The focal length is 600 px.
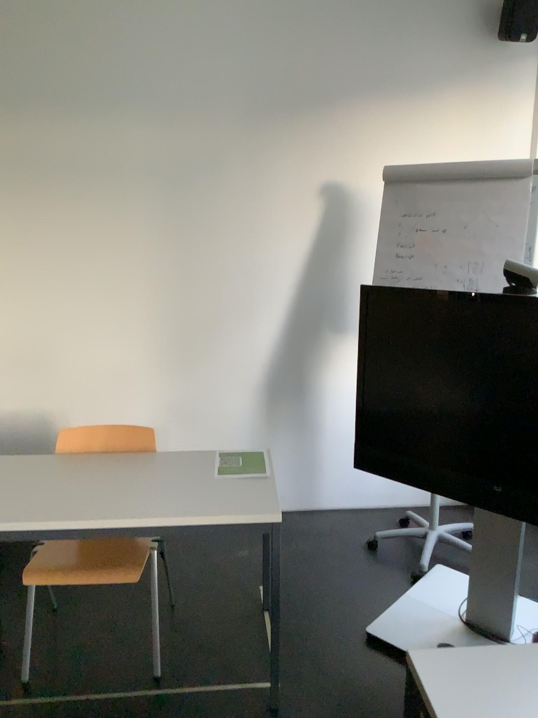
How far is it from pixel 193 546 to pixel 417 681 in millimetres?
2043

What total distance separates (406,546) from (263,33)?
270 centimetres

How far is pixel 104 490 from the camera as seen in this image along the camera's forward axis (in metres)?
2.09

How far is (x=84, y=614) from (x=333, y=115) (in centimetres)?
267

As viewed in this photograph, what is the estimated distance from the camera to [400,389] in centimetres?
251

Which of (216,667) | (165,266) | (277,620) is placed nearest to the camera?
(277,620)

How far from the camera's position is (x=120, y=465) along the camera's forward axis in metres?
2.33

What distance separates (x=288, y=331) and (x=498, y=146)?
153 centimetres

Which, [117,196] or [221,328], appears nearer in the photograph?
[117,196]

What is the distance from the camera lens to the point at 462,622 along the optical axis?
2.49 meters

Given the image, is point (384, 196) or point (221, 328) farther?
point (221, 328)

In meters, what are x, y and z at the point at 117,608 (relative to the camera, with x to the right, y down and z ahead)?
(-0.65, 1.11, 2.58)

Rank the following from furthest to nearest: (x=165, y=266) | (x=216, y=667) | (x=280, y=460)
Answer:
(x=280, y=460), (x=165, y=266), (x=216, y=667)

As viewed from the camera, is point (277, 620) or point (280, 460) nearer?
point (277, 620)

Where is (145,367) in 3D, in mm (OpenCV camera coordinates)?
(-670, 89, 3271)

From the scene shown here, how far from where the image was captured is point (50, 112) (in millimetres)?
2971

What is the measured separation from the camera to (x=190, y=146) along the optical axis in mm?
3076

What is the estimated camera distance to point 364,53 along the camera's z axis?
10.1 feet

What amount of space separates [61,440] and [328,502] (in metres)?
1.59

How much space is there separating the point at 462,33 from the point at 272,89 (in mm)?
1041

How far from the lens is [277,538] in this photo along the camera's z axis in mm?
3162

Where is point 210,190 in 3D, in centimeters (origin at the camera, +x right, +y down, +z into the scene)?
(-30, -84, 313)

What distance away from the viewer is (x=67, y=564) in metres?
2.09
